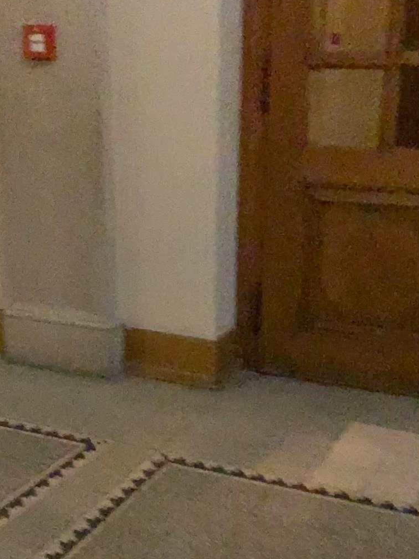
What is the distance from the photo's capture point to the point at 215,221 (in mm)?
3938

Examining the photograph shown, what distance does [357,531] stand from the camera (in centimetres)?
280

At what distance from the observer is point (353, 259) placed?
12.9 feet

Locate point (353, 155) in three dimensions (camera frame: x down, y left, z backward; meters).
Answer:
(-0.52, -0.61, -3.84)

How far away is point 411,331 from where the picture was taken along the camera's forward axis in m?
3.90

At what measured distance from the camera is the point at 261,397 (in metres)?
3.87

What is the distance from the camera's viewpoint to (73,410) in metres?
3.72

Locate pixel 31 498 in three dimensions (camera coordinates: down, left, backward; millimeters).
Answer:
(755, 617, -2999)

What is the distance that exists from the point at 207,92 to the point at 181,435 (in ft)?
4.70

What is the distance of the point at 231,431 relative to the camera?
3.53 m

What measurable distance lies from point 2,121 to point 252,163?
3.78 ft

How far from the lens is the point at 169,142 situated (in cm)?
390

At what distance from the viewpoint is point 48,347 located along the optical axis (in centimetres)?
417

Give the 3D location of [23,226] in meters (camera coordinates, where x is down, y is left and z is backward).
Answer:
(-0.25, 0.87, -4.16)
